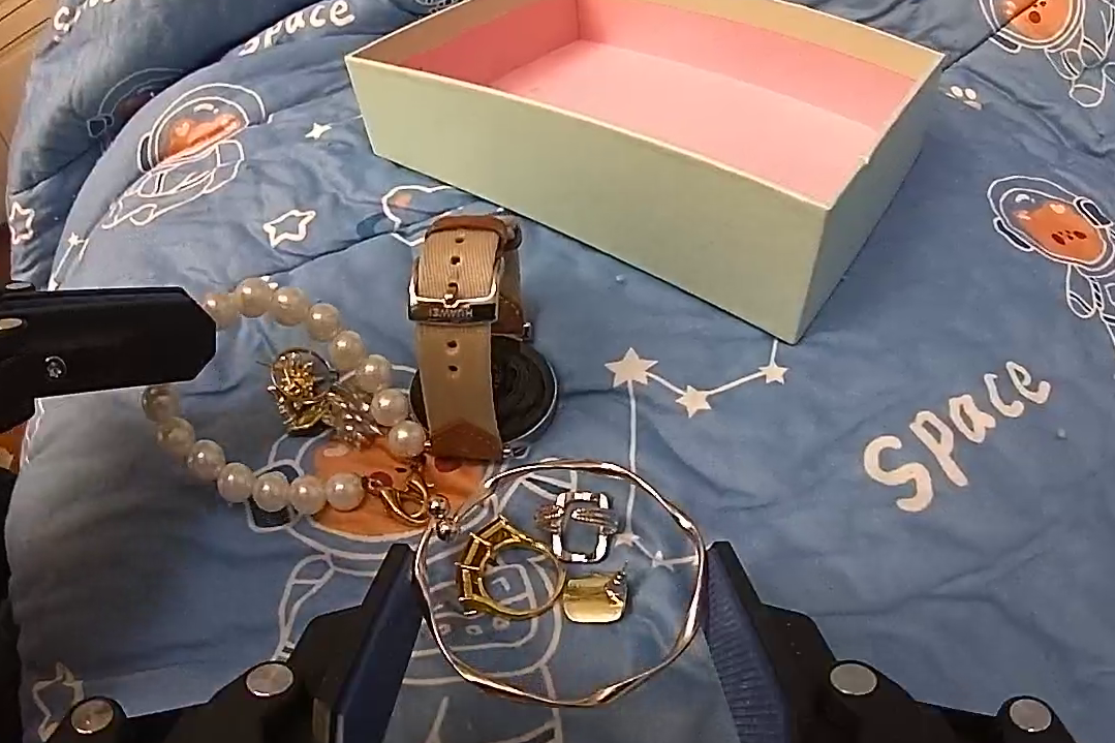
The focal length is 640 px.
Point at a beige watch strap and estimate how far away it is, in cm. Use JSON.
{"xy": [469, 253], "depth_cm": 13.2}
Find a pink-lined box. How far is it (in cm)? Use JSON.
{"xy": [728, 141], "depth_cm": 24.3}
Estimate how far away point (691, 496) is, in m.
0.149
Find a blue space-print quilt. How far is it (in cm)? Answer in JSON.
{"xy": [1073, 444], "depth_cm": 13.9}
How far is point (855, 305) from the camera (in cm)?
18.1
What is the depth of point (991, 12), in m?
0.241
